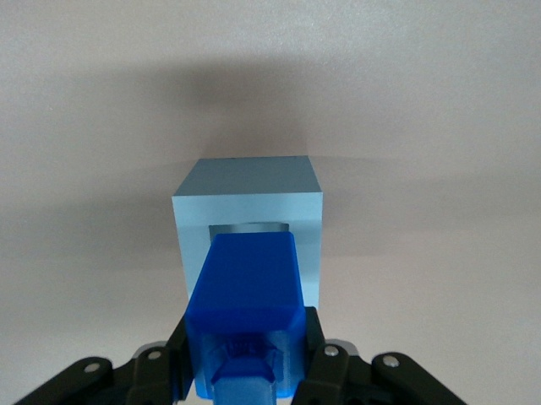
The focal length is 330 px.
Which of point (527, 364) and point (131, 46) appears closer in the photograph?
point (131, 46)

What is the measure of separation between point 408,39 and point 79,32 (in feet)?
0.772

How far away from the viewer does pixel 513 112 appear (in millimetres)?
254

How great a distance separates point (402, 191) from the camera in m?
0.279

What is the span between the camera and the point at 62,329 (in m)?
0.337

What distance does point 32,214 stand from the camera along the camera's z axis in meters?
0.284

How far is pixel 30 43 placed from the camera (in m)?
0.231

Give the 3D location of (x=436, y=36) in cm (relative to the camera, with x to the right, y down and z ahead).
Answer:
(11.7, -12.0, 23.2)

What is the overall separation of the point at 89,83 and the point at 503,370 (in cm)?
50.6

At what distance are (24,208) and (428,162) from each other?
0.349m

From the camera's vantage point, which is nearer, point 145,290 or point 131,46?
point 131,46

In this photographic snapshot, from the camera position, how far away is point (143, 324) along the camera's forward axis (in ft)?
1.099

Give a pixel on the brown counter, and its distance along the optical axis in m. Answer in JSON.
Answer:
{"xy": [439, 170], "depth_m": 0.272}

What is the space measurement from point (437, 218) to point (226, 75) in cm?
21.8

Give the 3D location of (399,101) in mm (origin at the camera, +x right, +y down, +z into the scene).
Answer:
(96, -78, 250)

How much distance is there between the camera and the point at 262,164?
0.247 m

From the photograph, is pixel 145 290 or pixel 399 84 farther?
pixel 145 290

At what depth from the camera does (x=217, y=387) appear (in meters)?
0.106
